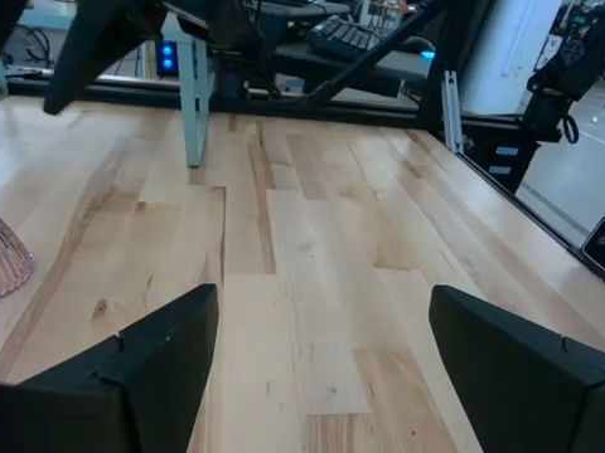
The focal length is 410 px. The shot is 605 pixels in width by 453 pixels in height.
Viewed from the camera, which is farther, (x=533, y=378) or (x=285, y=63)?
(x=285, y=63)

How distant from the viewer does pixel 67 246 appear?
11.81 inches

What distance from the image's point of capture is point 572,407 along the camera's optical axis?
0.062 meters

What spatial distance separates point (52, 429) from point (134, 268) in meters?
0.270

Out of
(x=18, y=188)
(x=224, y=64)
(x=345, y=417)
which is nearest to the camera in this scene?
(x=345, y=417)

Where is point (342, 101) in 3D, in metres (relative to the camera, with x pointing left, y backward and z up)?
(-0.075, -0.778, 0.237)

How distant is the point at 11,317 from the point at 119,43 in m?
0.177

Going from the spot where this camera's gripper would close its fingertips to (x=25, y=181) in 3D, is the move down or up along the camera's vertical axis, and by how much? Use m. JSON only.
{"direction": "up", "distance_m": 0.060}

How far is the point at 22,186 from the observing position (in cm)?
34.8

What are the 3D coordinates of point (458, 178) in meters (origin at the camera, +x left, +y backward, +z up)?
(-0.198, -0.525, 0.062)

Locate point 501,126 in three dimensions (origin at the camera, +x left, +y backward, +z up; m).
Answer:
(-0.379, -0.792, 0.192)

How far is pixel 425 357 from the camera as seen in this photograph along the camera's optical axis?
0.276m

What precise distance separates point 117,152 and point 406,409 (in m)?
0.372

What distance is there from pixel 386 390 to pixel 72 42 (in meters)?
0.261

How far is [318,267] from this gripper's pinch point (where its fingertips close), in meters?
0.221

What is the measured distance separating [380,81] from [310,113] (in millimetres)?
198

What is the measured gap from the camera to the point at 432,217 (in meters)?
0.421

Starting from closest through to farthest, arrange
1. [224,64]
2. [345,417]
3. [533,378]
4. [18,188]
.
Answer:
[533,378] < [345,417] < [18,188] < [224,64]

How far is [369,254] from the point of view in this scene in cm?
35.6

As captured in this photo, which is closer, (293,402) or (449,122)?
(293,402)

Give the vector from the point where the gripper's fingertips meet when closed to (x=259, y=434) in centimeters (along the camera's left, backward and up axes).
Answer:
(3.0, -10.6, -9.1)

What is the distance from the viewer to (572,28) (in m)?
0.732

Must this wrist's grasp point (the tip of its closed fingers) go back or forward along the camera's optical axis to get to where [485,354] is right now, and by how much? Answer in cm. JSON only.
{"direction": "back", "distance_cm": 2.6}

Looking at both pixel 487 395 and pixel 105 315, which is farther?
pixel 105 315

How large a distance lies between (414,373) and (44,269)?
0.855 feet

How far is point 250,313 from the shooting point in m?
0.280

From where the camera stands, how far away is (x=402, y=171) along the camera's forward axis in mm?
510
